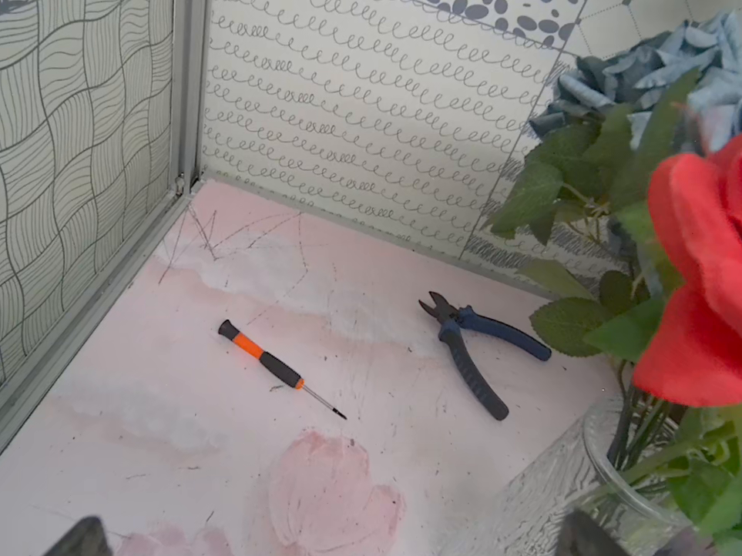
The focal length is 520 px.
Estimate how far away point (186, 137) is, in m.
0.671
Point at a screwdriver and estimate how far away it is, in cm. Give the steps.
Location: (247, 345)
Endpoints: (221, 325), (346, 419)
Apparent size = sqrt((346 - 221)**2 + (419 - 325)**2) = 156 px
True size ~ 14.3 cm
Depth = focal length * true size / apparent size = 520 * 14.3 / 156 = 47.7 cm
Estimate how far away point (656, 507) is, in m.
0.251
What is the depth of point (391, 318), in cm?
57.6
